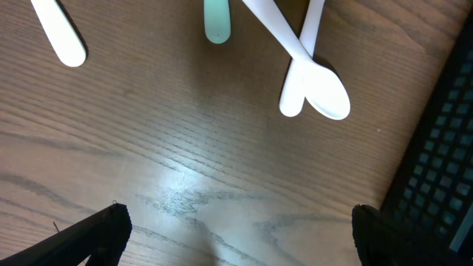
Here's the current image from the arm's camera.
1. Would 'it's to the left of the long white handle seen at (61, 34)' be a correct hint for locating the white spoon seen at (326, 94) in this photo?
No.
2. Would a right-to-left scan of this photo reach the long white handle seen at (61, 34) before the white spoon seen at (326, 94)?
No.
